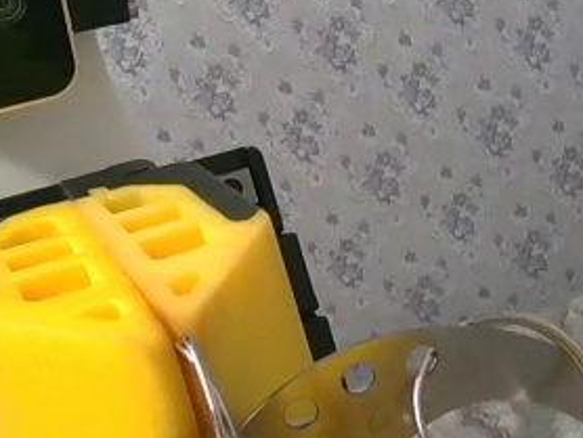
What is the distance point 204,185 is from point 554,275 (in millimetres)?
730

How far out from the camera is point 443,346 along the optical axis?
4.63 inches

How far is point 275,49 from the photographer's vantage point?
28.43 inches

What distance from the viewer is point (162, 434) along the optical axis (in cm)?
9.8

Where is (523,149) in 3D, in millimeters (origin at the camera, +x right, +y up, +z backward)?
(219, 66, -788)

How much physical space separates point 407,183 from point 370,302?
0.394 ft

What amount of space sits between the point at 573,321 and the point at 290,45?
0.35 metres

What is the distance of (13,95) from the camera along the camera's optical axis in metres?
0.17

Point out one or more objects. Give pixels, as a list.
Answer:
- keyring (212, 411)

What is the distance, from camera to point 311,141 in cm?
74.7

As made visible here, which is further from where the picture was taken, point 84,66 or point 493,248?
point 493,248

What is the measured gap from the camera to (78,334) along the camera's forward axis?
0.10 meters

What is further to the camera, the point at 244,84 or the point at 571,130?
the point at 571,130

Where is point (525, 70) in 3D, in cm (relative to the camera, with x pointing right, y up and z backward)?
(21.6, 13.8, -77.0)

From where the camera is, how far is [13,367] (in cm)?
10.5

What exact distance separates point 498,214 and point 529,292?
89 millimetres

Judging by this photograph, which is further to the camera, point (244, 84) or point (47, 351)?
point (244, 84)

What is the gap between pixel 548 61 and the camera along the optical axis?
0.77 meters
